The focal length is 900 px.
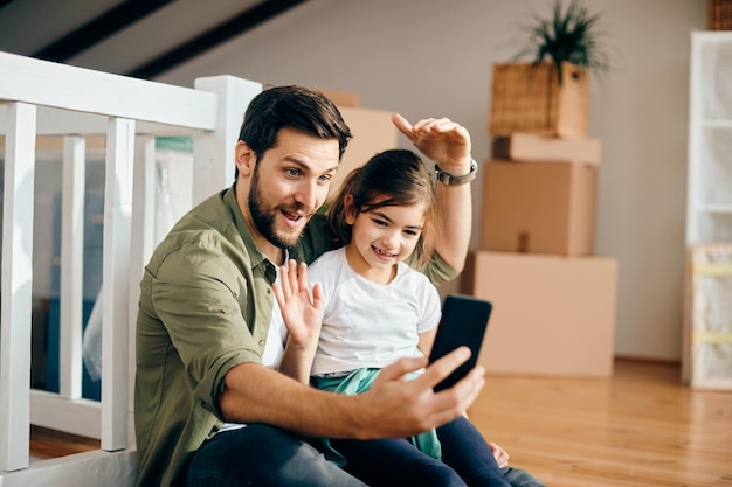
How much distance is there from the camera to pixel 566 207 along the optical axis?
12.2ft

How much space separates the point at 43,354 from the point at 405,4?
2668mm

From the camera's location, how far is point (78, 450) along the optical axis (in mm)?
2234

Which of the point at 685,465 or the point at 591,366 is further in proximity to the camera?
the point at 591,366

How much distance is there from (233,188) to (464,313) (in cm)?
47

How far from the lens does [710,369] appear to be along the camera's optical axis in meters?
3.62

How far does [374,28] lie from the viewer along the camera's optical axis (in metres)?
4.71

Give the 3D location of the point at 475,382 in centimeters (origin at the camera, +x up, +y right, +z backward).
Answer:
(-17, 13, -111)

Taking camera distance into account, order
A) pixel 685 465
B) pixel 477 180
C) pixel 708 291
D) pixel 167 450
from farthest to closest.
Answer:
pixel 477 180 > pixel 708 291 > pixel 685 465 > pixel 167 450

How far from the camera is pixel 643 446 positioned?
2.51m

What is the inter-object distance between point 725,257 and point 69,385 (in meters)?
2.69

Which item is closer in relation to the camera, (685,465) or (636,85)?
(685,465)

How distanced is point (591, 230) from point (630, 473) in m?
1.99

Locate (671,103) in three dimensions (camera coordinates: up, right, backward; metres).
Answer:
(0.65, 1.41, -4.16)

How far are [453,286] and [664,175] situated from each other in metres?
1.11

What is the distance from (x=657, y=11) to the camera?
418 centimetres

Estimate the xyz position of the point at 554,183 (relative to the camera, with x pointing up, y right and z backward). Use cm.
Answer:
(25, 78, -374)

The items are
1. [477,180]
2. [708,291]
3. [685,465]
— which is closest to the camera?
[685,465]

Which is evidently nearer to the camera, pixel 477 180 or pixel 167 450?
pixel 167 450

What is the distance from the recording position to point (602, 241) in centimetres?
428

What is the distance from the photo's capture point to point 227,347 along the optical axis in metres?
1.23

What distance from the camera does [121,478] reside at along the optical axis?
60.6 inches

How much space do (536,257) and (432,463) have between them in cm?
244
